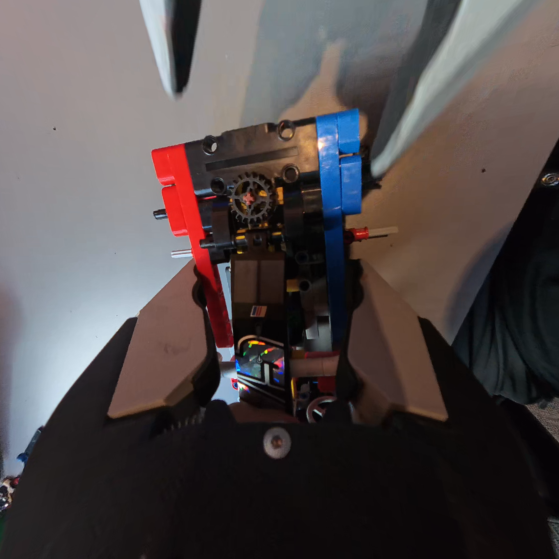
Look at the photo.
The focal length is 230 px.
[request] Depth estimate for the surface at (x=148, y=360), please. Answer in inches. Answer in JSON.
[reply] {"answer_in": 2.8}
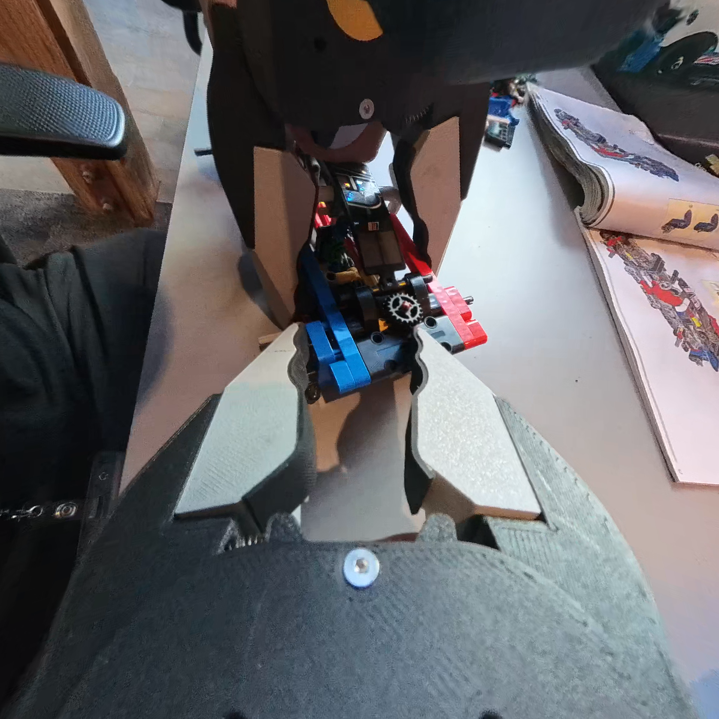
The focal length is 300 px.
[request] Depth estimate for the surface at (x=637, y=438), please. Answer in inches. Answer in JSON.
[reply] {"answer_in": 8.6}
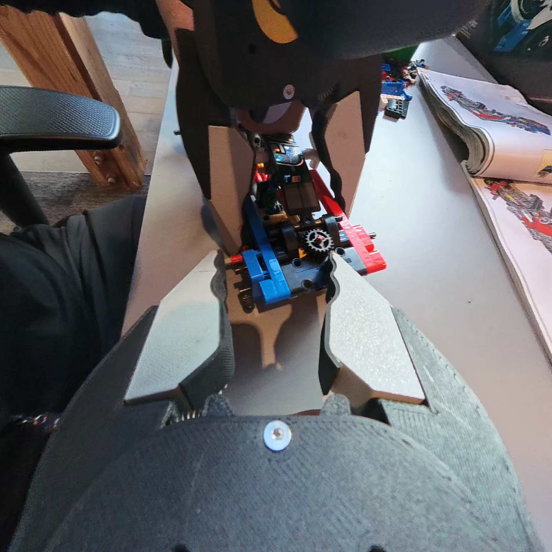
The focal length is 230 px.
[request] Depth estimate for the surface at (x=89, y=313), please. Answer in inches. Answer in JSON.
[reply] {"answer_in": 9.9}
